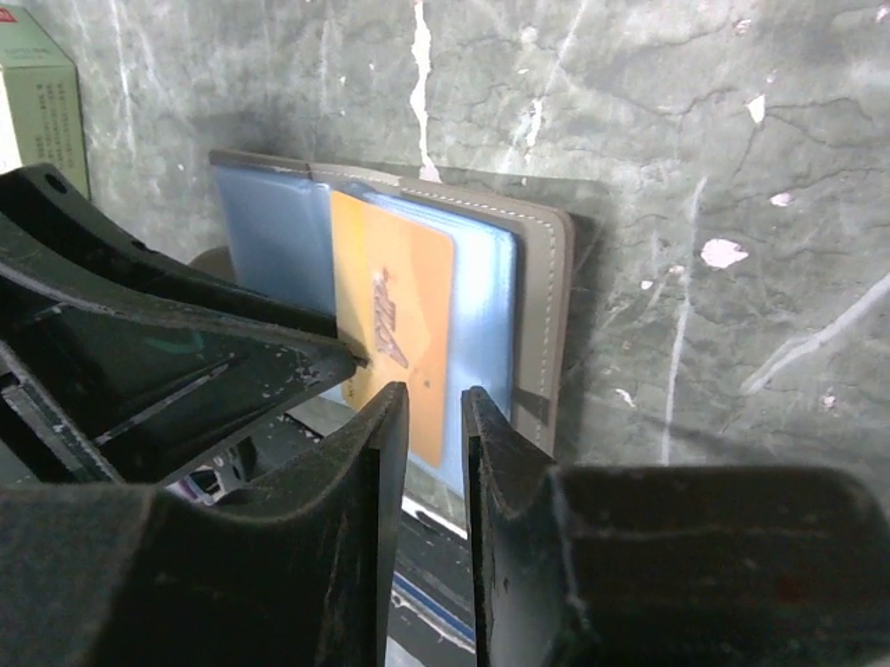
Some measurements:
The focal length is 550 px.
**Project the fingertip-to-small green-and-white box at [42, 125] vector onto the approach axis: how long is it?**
about 0.181 m

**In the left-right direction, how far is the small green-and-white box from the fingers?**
0.215 m to the left

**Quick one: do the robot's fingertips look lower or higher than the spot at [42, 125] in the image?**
lower

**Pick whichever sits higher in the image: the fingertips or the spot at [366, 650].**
the fingertips

